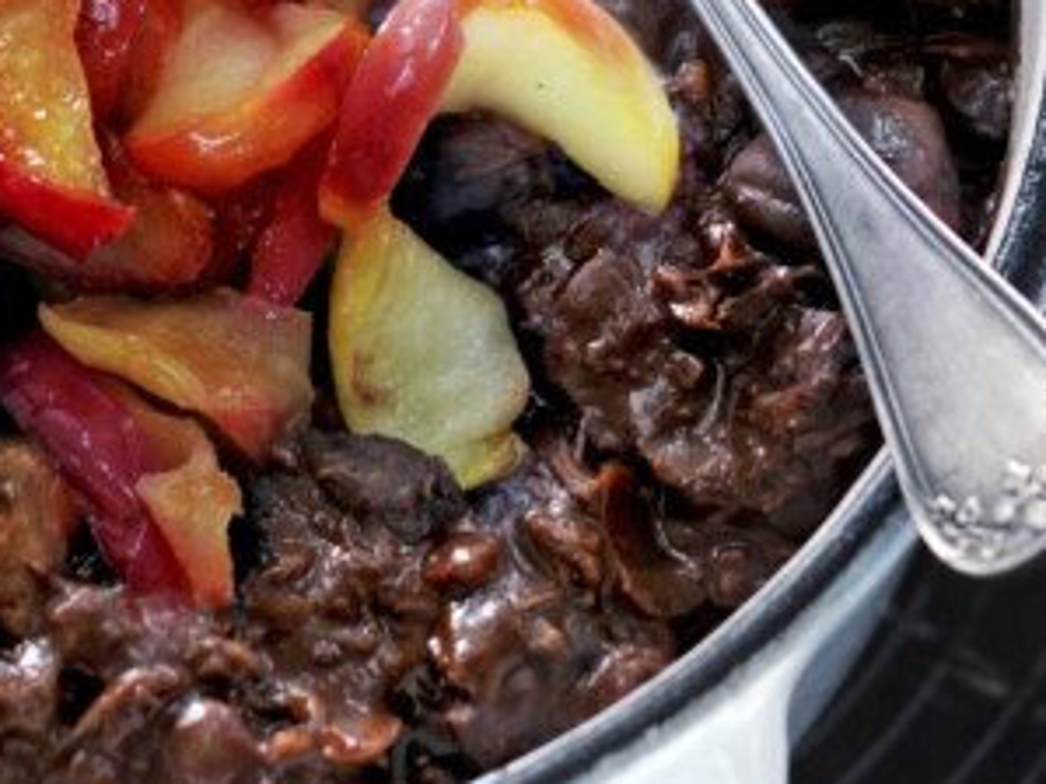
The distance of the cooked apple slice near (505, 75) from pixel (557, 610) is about 7.1 cm.
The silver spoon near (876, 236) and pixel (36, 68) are 11.2 cm apart.
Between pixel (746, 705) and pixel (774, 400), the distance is 5.3 cm.
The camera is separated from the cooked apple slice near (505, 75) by 69.0 cm.
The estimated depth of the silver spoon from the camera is 66.9 cm.
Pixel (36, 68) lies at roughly 67.4 cm from the camera.
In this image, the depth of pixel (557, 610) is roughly 67.4 cm.
